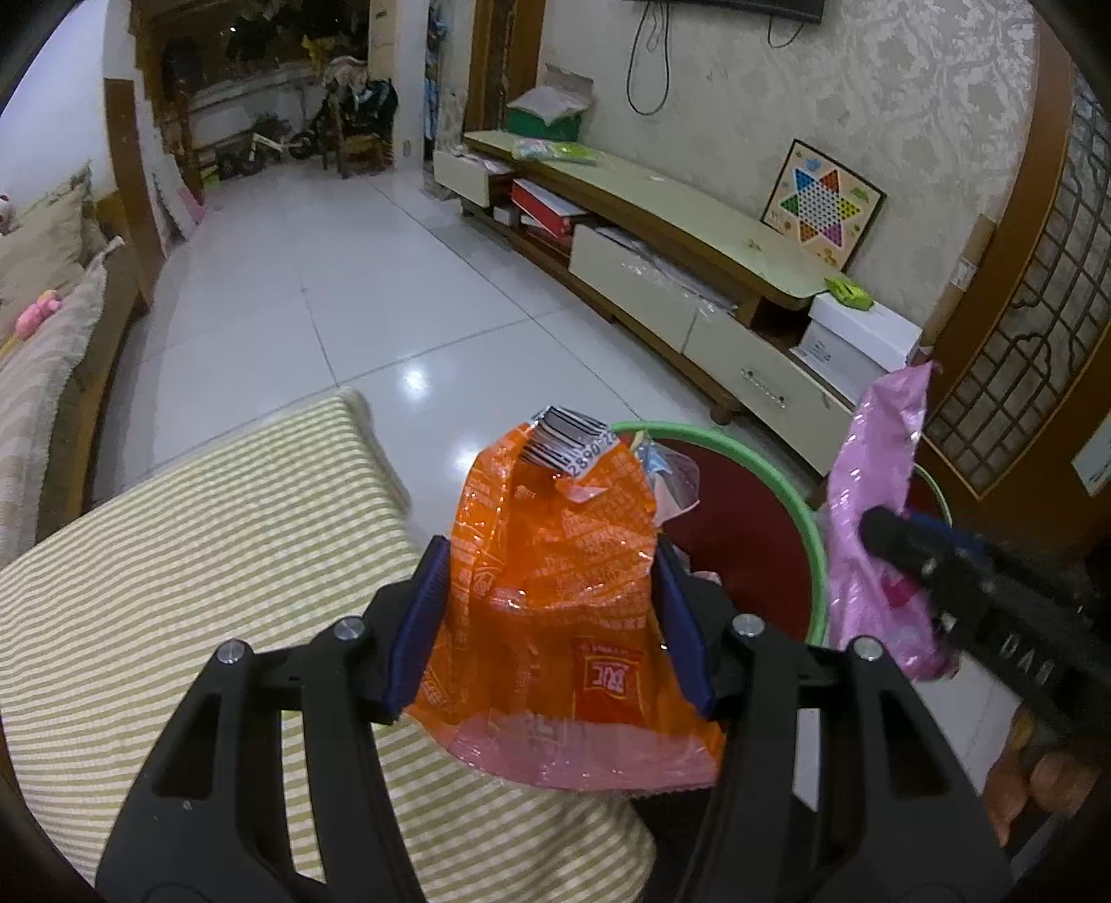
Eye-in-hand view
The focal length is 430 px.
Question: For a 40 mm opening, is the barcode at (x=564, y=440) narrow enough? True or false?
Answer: True

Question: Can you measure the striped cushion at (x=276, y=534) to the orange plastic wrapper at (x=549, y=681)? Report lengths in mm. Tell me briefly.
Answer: About 244 mm.

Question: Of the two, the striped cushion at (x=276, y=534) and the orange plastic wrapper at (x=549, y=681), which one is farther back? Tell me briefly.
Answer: The striped cushion is the farther one.

